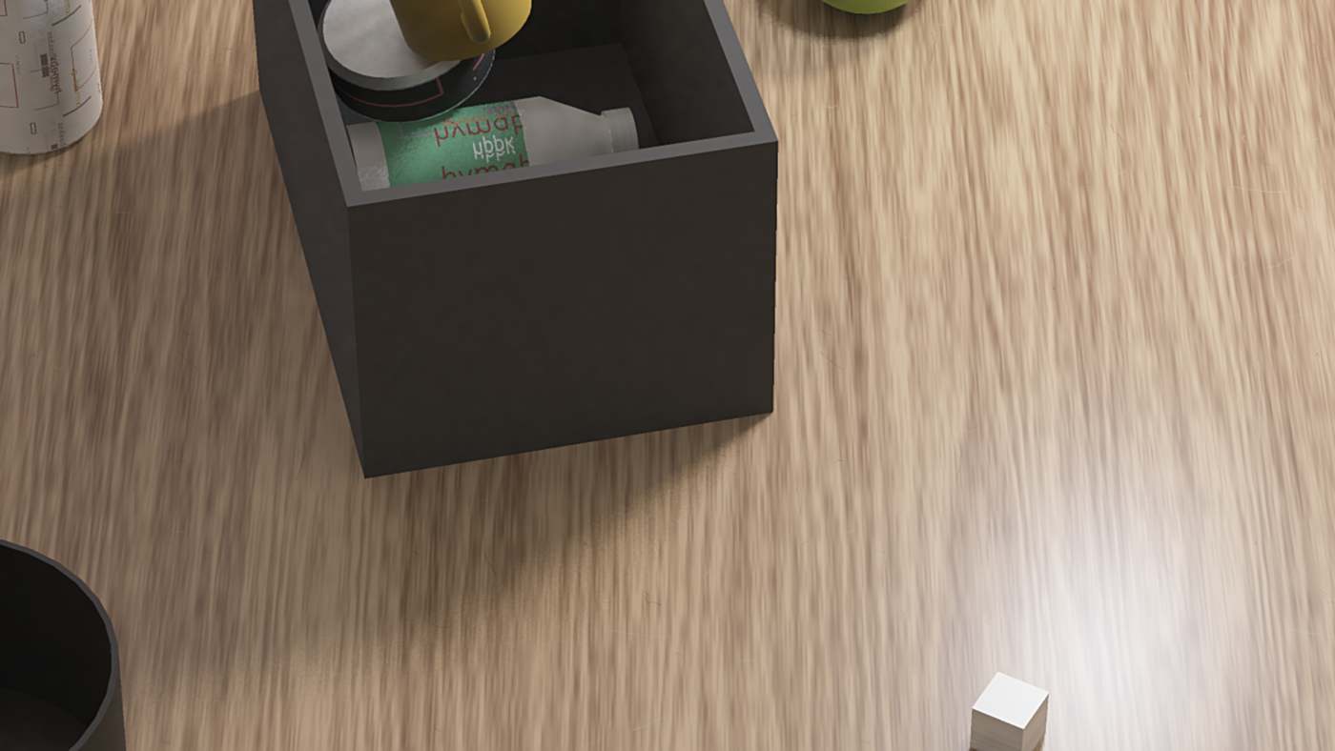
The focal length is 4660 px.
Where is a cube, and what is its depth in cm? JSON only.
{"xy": [1009, 716], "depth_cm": 206.2}
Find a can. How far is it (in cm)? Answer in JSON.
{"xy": [390, 66], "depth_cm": 229.4}
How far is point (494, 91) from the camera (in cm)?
241.9
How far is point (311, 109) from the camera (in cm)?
218.2
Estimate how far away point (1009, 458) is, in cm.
222.0
